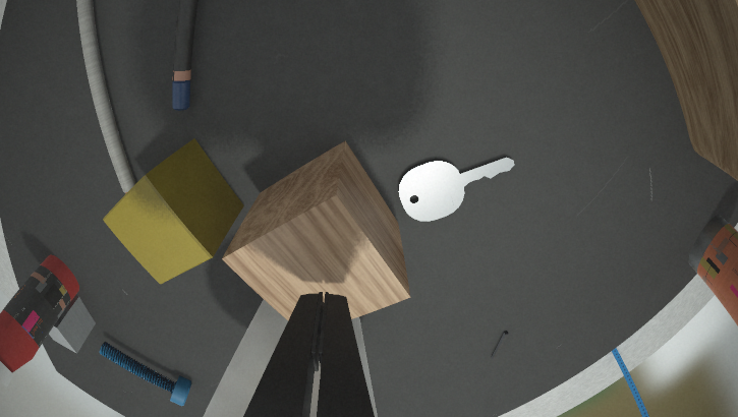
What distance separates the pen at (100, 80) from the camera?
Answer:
approximately 87 mm
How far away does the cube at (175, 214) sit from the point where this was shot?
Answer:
approximately 87 mm
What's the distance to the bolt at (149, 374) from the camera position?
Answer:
approximately 204 mm
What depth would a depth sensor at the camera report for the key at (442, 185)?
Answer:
approximately 123 mm
